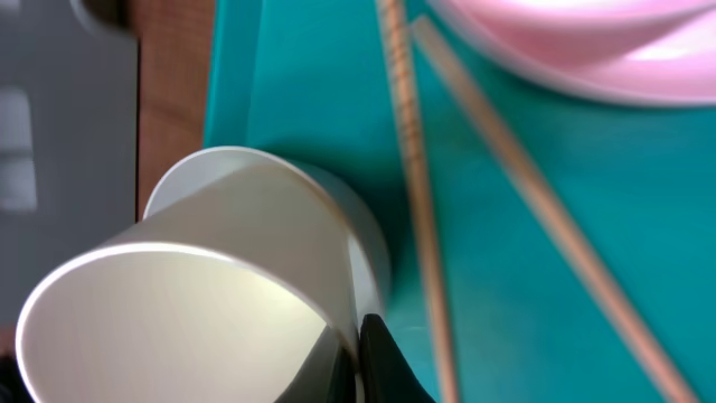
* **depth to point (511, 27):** 13 cm
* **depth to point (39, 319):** 9 cm
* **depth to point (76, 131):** 19 cm
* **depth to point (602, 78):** 12 cm
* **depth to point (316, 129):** 17 cm
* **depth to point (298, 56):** 17 cm
